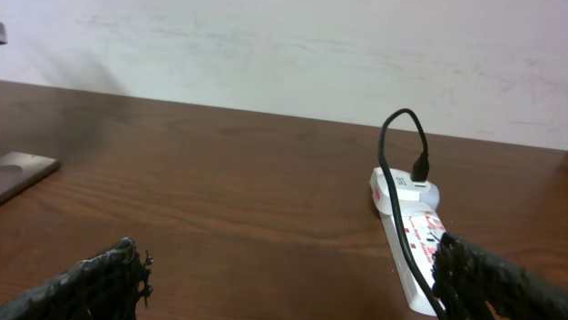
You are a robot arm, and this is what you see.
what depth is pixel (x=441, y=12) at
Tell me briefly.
About 50.4 centimeters.
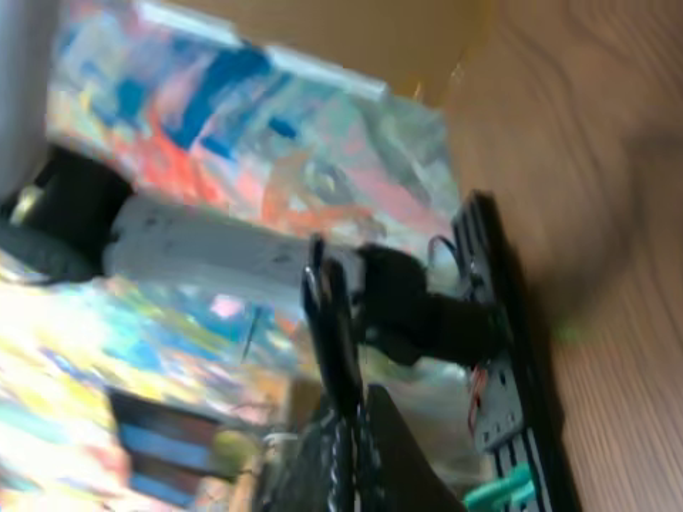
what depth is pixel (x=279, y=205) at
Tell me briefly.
About 108.6 centimeters.
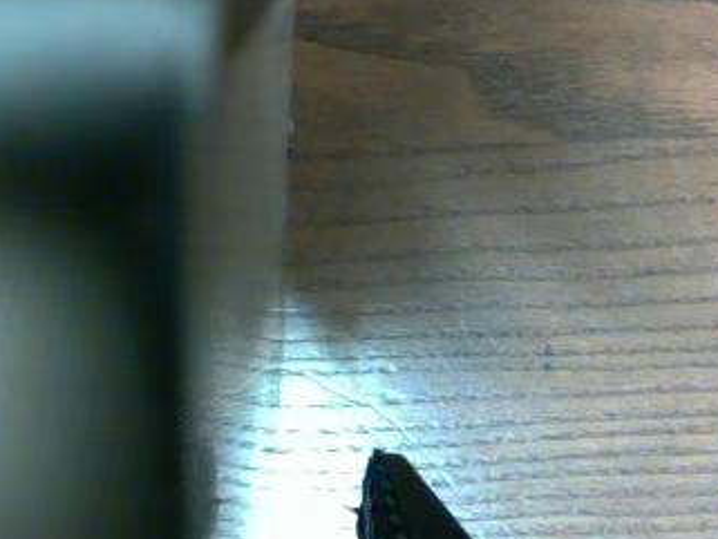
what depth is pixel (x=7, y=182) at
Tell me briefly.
About 10.1 centimeters.
